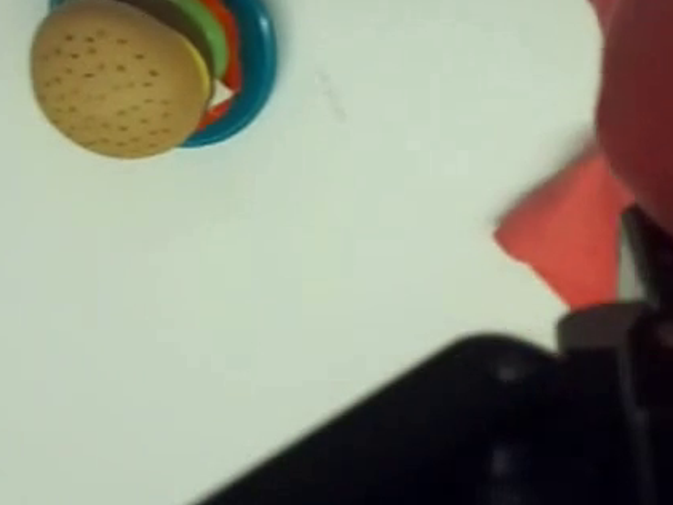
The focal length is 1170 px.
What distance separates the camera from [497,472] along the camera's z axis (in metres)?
0.116

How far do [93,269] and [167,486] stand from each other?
0.128 metres

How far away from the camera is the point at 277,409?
591mm

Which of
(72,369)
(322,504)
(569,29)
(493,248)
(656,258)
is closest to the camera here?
(322,504)

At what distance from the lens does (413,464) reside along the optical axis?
0.350ft

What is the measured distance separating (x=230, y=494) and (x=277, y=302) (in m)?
0.457

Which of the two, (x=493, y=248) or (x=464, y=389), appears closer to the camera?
(x=464, y=389)

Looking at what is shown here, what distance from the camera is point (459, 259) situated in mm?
524

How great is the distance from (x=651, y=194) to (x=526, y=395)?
44mm

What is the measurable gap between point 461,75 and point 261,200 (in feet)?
0.371

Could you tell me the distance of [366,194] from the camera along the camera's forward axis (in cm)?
52.2

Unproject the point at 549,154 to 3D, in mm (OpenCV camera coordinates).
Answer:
(90, -41, 489)

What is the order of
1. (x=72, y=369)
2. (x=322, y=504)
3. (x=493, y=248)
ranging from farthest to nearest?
(x=72, y=369) > (x=493, y=248) > (x=322, y=504)

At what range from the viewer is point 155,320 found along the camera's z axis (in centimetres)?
58.6

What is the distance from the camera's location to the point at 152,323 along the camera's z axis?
0.587 meters

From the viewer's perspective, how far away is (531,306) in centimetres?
52.5

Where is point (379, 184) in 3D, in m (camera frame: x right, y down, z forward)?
(0.020, -0.030, 0.518)

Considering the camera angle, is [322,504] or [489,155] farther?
[489,155]

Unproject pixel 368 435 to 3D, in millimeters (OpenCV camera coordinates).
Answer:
(3, 17, 111)

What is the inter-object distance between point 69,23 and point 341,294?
0.179m

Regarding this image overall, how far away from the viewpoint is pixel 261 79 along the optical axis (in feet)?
1.641

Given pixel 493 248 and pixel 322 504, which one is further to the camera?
pixel 493 248
